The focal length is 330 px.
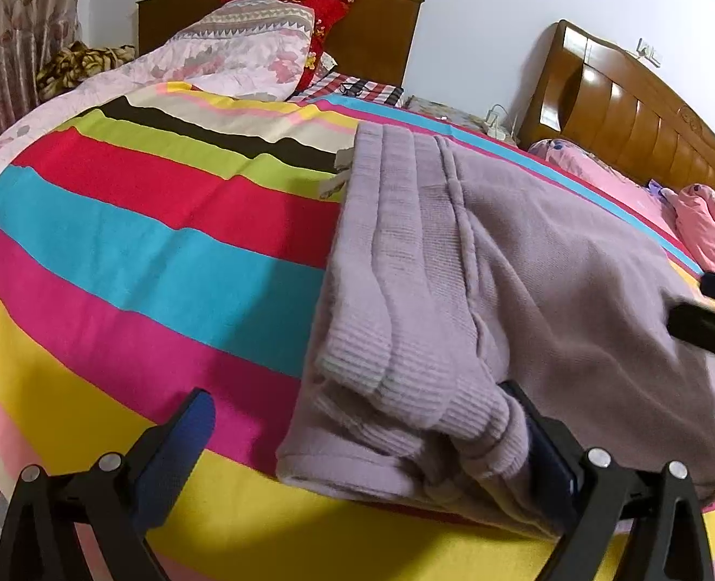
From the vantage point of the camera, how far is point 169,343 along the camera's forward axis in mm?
132

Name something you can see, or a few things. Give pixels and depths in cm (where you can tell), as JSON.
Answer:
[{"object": "lilac ribbed knit pants", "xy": [490, 288], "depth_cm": 12.2}, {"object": "wooden headboard", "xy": [376, 33], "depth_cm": 117.6}, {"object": "pink floral quilt", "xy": [225, 66], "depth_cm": 85.0}, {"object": "red patterned pillow", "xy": [322, 6]}]

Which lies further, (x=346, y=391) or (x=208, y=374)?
(x=208, y=374)

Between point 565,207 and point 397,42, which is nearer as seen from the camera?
point 565,207

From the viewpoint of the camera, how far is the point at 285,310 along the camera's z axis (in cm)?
15.9

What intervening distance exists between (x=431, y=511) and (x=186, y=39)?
152.2 cm

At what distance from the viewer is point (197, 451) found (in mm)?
91

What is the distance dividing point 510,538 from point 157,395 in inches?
6.19

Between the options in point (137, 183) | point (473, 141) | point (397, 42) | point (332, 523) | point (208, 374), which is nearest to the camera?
point (332, 523)

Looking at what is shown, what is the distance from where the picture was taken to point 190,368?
0.417 ft

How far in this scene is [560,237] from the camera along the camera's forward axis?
14.2cm

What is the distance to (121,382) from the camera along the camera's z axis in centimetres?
11.5

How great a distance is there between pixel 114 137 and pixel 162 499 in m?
0.323

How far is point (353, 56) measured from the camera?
1267mm

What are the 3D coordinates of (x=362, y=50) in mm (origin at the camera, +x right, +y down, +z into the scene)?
(27, -1094, 1245)

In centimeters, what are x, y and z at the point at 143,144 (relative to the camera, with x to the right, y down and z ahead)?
(-19.1, -13.2, 23.5)

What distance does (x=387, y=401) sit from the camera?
7.7cm

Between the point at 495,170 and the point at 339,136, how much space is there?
0.651 feet
